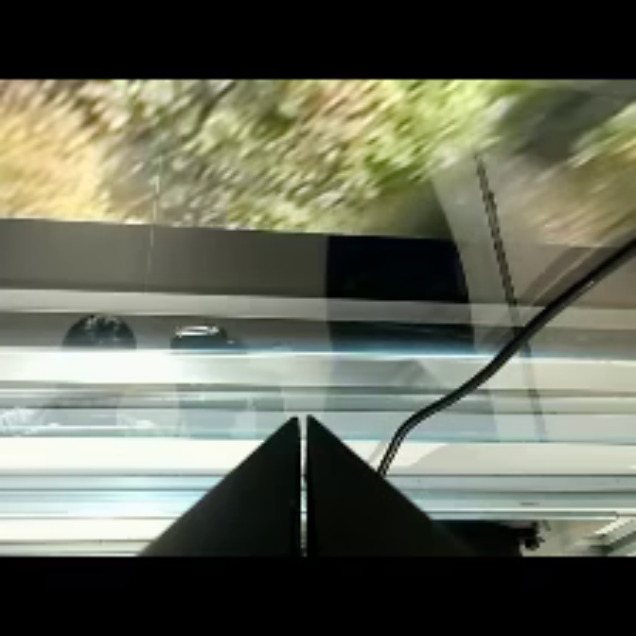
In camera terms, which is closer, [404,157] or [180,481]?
[404,157]

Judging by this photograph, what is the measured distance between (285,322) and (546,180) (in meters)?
0.183

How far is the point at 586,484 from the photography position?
0.425m

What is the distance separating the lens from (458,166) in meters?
0.230

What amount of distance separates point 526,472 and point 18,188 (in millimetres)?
338

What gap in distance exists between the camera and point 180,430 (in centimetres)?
41.7

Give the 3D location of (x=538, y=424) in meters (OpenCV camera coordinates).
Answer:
(0.162, 0.044, 0.404)

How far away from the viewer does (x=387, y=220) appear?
25.1 centimetres

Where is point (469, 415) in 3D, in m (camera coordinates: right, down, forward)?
(0.122, 0.040, 0.410)

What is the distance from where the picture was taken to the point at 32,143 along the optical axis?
0.238 meters

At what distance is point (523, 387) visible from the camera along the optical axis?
40.8 cm

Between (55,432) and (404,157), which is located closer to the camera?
(404,157)

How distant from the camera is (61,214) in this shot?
0.858 feet

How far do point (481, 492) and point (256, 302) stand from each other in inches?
7.72

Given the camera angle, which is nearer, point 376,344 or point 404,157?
point 404,157

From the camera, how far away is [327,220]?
9.90 inches

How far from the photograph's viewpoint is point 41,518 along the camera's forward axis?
44.9cm

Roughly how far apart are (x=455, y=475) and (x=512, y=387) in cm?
6.9

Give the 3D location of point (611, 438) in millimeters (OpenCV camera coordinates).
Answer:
(202, 52, 394)

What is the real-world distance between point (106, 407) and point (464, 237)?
0.251 meters
